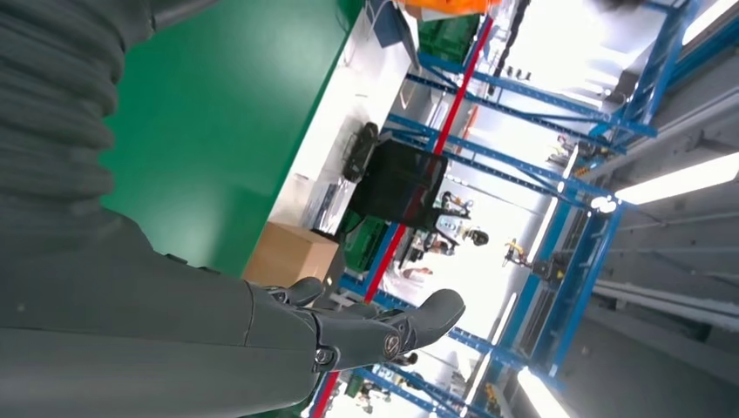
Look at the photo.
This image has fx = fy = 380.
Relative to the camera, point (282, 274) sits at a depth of 77.5 centimeters.
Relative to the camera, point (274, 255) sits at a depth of 78.2 centimeters.
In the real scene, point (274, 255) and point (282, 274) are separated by 4.4 centimeters, point to point.
